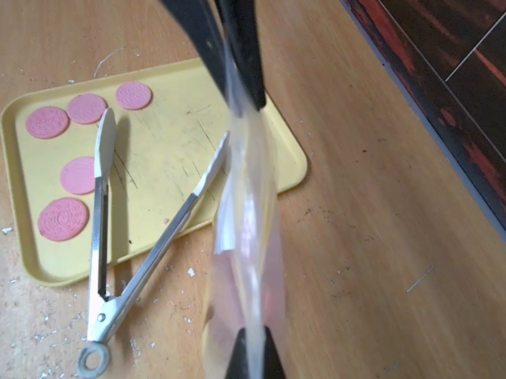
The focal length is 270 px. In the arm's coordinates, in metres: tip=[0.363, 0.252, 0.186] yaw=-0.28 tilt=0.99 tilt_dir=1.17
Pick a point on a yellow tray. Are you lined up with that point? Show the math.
Yellow tray: pixel (168, 136)
Spot straight below the gripper: (212, 349)
Gap right in the picture ≈ -0.071 m
Gap up in the picture ≈ 0.214 m
Picture right, in the arm's axes = (cos(yaw), sin(yaw)) = (cos(-0.28), sin(-0.28)) = (0.961, -0.276)
Picture up, in the arm's axes = (-sin(yaw), cos(yaw)) = (0.276, 0.961)
Move = gap right × picture right + gap up × picture up = -0.071 × (0.961, -0.276) + 0.214 × (0.276, 0.961) = (-0.009, 0.225) m
Target = tip + move = (0.363, 0.252) + (-0.009, 0.225) = (0.354, 0.477) m
Length of the move = √((-0.009)² + 0.225²) = 0.225 m
Lined up (within 0.02 m)? 0.225 ≥ 0.02, so no
